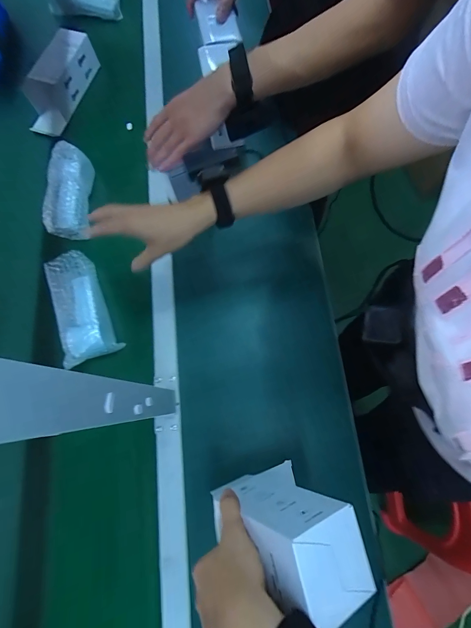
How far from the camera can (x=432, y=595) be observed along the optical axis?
1009 mm

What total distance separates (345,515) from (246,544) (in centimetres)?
9.5

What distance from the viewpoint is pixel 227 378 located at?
2.122 ft

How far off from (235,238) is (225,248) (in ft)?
0.086

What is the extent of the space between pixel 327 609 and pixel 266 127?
54.3cm

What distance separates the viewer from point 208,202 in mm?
400

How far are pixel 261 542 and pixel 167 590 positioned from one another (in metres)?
0.304

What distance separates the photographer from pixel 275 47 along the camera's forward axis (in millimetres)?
383

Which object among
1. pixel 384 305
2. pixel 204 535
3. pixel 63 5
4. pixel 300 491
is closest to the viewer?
pixel 300 491

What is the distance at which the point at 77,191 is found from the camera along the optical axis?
601mm

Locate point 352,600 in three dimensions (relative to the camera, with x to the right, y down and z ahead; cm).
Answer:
(9.7, 23.6, 25.1)

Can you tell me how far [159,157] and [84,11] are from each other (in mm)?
664

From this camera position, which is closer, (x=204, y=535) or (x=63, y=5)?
(x=204, y=535)

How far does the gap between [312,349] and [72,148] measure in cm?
63.1

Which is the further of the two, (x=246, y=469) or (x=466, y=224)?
(x=246, y=469)

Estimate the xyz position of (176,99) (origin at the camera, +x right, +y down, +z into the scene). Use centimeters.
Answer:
(-8.3, -30.1, 42.9)

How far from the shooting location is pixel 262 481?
1.266 ft

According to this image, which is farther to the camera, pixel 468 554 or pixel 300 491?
pixel 468 554

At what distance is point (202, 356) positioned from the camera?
64.8 cm

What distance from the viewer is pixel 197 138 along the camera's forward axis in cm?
44.2

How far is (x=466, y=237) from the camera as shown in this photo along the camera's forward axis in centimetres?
19.3

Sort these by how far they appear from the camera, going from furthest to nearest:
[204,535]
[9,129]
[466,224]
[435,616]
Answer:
[435,616] → [9,129] → [204,535] → [466,224]

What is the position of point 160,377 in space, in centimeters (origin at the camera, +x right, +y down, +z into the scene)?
(-13.7, 11.6, 55.9)
